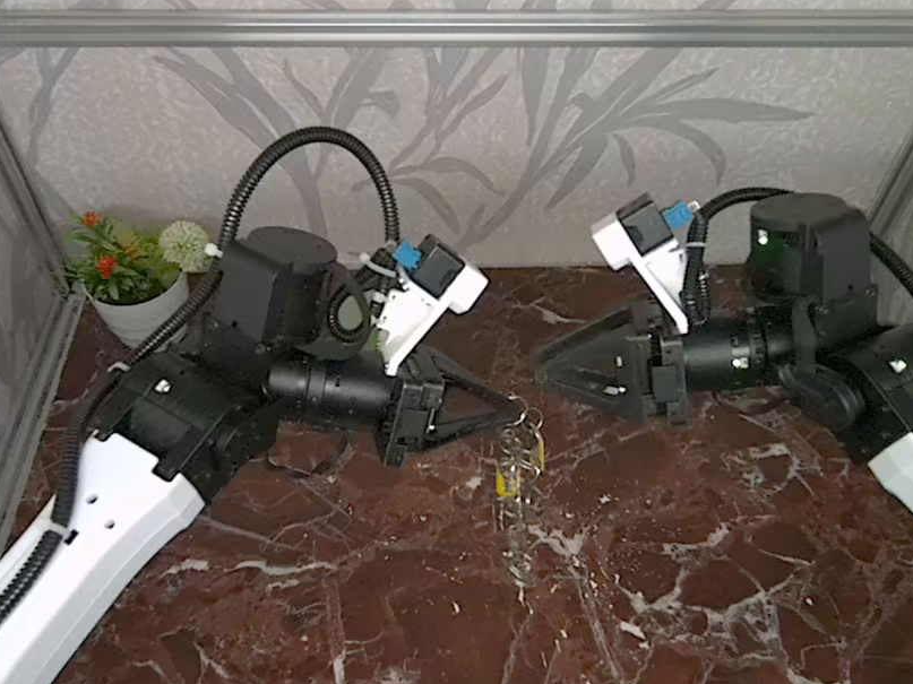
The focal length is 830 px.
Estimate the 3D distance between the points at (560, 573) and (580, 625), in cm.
6.3
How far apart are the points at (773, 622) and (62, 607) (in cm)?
75.0
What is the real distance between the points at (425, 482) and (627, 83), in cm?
55.6
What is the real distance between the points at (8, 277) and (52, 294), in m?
0.12
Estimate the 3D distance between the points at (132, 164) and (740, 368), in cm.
86.7
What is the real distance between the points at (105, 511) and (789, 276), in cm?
43.2
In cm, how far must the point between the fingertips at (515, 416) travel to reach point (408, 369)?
10.1
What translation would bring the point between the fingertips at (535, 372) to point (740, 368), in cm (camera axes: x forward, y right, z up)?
-4.5, 13.2, 0.5
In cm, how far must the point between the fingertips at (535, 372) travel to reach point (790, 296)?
17.7
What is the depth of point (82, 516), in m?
0.44
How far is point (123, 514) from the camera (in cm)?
44.6
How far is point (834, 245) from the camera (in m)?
0.50
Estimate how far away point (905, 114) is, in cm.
107.7
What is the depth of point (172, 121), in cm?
108.2
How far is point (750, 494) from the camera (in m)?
1.00
